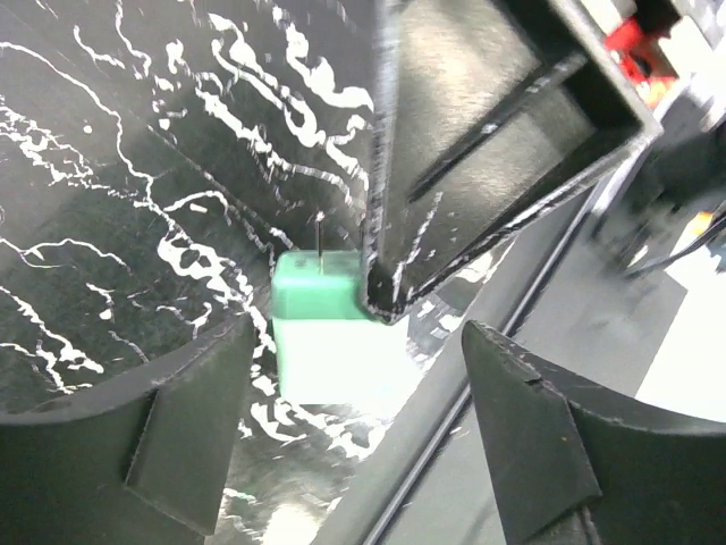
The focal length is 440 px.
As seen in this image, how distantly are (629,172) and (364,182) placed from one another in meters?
0.241

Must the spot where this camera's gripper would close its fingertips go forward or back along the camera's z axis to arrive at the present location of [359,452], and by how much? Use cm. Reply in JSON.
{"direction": "forward", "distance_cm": 15.7}

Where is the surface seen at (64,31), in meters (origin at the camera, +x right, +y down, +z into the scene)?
(-0.207, -0.169, 0.301)

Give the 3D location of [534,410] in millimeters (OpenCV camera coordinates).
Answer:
(35, 28, 91)

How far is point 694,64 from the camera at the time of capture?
0.289 ft

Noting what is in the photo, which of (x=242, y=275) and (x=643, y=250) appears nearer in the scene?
(x=242, y=275)

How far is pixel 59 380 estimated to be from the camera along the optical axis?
27.0 cm

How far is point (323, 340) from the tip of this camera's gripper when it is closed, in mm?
22

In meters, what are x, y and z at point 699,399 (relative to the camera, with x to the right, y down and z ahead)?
(0.290, 0.106, 0.379)

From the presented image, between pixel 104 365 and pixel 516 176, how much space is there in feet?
0.900

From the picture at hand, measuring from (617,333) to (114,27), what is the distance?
1.479 feet

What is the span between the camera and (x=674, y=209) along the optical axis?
38.3 centimetres

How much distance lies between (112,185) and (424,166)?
26.2 centimetres

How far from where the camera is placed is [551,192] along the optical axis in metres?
0.105

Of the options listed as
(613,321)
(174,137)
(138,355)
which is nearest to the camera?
(138,355)

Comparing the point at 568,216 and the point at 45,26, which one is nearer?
the point at 45,26

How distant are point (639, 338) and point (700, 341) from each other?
6.9 centimetres

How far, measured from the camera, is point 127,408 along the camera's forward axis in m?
0.075

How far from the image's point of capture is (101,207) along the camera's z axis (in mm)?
290

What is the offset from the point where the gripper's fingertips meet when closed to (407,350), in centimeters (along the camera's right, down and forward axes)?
(3.3, 3.5, 17.5)

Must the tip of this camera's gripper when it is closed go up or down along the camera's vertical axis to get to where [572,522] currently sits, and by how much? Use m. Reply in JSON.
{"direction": "down", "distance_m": 0.024}

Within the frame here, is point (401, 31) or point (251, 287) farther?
point (251, 287)

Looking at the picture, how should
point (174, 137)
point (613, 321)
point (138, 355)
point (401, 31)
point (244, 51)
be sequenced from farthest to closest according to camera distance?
point (613, 321) > point (244, 51) > point (174, 137) > point (138, 355) > point (401, 31)

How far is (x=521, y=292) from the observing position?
35.8 cm

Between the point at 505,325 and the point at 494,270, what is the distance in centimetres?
4.4

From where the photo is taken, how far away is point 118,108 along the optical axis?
302 mm

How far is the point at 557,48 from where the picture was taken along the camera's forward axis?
0.311ft
